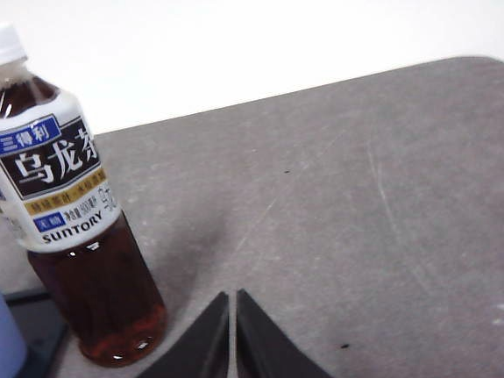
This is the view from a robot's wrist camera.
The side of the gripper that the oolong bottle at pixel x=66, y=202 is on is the left.
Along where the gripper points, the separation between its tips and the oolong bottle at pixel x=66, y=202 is 9 cm.
